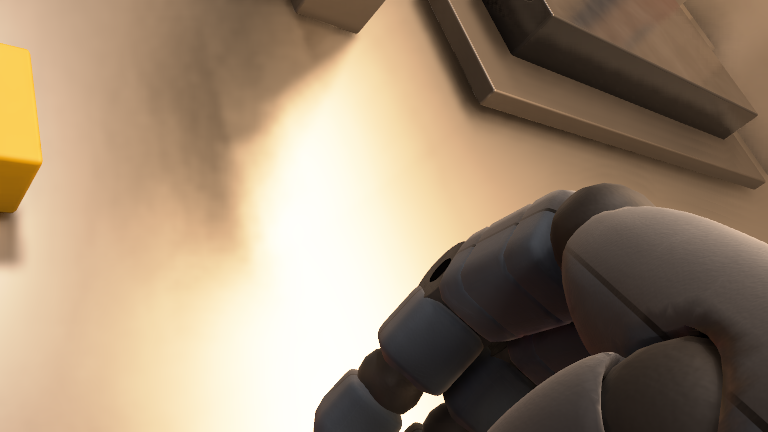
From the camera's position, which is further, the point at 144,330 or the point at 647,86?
the point at 647,86

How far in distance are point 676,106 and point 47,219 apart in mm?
612

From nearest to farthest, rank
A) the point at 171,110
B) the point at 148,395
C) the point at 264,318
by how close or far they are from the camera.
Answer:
the point at 148,395, the point at 264,318, the point at 171,110

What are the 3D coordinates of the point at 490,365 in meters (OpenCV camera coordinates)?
(0.022, 0.031, 0.150)

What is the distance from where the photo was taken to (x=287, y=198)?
0.334 metres

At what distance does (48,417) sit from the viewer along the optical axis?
0.702 feet

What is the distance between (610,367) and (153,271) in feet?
0.708

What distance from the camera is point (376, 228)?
36.3 centimetres

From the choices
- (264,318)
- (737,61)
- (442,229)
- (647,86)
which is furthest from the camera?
(737,61)

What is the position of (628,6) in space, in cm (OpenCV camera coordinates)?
(23.2, -19.9, 69.0)

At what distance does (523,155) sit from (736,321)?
455 mm

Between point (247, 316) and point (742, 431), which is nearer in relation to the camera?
point (742, 431)

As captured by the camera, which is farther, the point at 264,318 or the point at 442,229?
the point at 442,229

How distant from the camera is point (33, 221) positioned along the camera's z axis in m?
0.247

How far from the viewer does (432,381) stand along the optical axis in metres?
0.148

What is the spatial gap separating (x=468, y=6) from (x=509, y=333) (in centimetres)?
45.3

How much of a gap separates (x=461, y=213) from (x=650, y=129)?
0.319 m

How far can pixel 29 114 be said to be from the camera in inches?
9.21

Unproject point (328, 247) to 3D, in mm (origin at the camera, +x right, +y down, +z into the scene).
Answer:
(-25, 14, 333)

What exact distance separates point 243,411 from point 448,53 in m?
0.351

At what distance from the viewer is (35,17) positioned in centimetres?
30.2

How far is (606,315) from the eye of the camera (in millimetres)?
89

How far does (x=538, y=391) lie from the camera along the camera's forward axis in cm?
7.9
